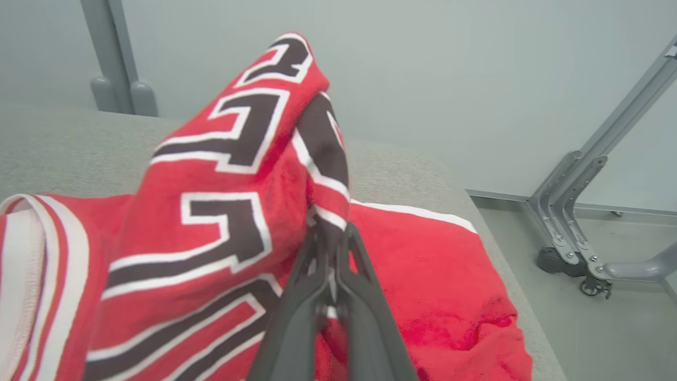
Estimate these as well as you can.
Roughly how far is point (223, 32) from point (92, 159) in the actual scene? About 378 mm apart.
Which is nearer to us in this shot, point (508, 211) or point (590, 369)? Point (590, 369), by the look of it.
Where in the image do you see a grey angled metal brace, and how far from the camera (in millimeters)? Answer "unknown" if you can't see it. (569, 202), 855 mm
